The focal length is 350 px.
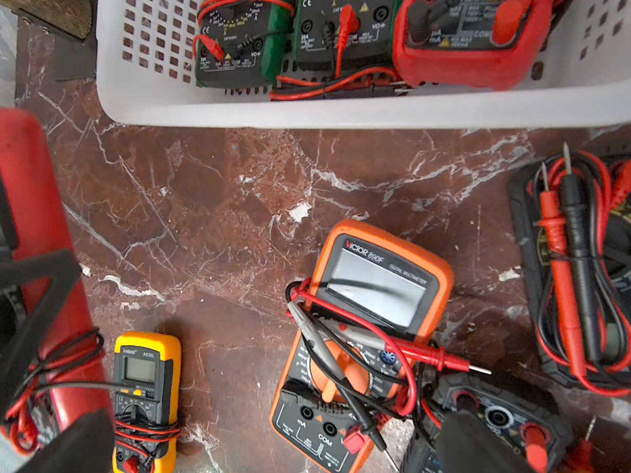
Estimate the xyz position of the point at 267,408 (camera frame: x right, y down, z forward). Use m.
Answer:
(-0.047, 0.149, 0.325)

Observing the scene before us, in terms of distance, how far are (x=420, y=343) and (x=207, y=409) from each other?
0.244 metres

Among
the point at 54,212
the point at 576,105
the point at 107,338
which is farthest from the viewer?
the point at 107,338

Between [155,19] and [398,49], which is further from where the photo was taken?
[155,19]

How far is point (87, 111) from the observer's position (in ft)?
1.408

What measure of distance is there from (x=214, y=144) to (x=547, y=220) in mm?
278

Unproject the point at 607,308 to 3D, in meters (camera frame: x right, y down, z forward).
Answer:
(0.147, 0.034, 0.200)

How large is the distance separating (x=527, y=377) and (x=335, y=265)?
138mm

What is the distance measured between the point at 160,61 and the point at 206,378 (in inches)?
11.44

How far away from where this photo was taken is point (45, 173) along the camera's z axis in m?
0.174

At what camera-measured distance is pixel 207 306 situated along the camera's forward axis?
0.352 meters

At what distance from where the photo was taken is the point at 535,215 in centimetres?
21.5

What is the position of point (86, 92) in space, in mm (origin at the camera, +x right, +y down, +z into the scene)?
(-310, -182, 430)

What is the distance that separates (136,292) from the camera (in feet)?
1.303

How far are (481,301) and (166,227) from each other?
0.308m

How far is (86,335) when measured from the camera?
0.626 ft

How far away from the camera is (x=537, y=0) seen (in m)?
0.181

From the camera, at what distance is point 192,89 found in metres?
0.313

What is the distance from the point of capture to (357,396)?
223 mm

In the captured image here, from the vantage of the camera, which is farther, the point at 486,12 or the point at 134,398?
the point at 134,398

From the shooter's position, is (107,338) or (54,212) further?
(107,338)

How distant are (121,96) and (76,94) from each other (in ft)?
0.863

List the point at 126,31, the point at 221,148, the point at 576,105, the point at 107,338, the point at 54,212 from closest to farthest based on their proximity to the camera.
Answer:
the point at 576,105
the point at 54,212
the point at 126,31
the point at 221,148
the point at 107,338
